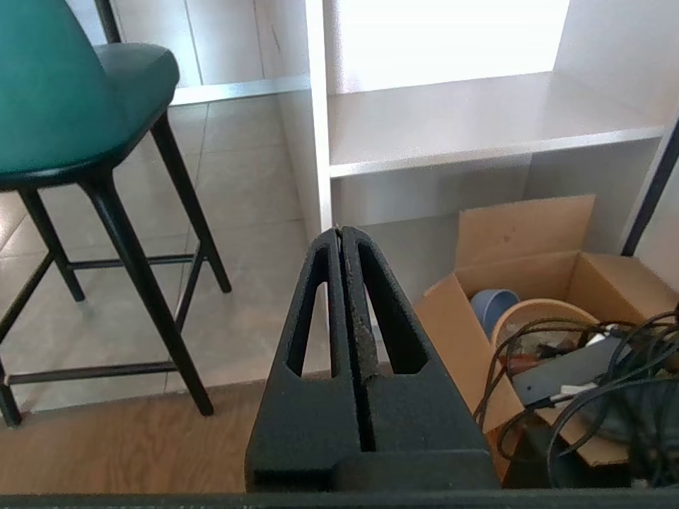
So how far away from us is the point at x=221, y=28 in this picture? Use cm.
That's 202.1 cm.
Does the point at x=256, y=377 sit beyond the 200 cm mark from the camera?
no
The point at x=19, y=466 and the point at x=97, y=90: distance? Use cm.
roughly 69.9 cm
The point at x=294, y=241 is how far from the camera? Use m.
Roughly 1.271 m from the viewpoint.
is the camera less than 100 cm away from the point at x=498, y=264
yes
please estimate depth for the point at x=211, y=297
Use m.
It's roughly 1.105 m from the lens.
